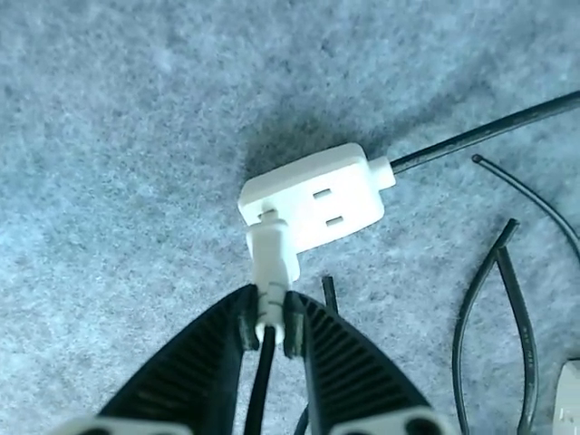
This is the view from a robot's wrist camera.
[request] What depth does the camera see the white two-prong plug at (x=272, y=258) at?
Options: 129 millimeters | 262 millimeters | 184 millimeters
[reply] 129 millimeters
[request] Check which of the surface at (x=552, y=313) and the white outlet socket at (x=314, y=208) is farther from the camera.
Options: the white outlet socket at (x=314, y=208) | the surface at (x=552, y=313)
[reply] the surface at (x=552, y=313)
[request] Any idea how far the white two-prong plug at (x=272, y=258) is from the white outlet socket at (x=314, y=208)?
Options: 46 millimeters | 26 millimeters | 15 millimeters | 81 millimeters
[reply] 26 millimeters
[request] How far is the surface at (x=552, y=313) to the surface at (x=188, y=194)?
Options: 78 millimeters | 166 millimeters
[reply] 166 millimeters
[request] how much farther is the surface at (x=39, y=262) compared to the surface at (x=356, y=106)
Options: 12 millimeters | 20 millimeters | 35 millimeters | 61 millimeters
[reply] 35 millimeters
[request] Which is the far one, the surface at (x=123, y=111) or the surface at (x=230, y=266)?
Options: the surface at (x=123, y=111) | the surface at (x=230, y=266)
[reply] the surface at (x=230, y=266)
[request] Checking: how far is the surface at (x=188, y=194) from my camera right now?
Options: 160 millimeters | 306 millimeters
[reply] 160 millimeters
